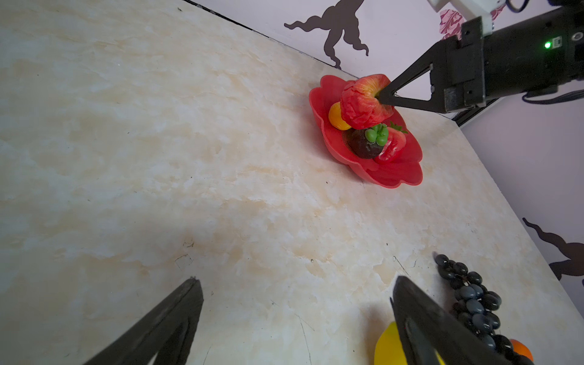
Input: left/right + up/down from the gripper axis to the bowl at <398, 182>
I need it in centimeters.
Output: You'd move 16.6 centimeters to the right and 6.9 centimeters down.
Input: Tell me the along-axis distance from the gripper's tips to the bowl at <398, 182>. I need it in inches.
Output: Approx. 8.8 inches.
